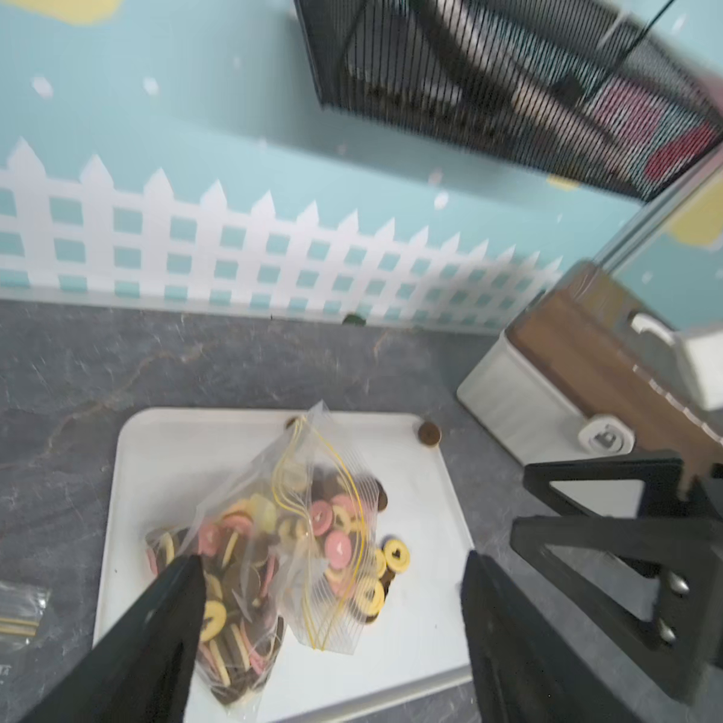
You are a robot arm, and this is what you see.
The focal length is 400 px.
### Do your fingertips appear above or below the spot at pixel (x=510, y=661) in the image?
above

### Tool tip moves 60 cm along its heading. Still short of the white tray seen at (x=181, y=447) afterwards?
no

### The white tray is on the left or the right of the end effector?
left

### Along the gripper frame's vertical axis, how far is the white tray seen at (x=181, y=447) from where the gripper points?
18.6 cm down

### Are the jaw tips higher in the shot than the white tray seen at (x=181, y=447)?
no

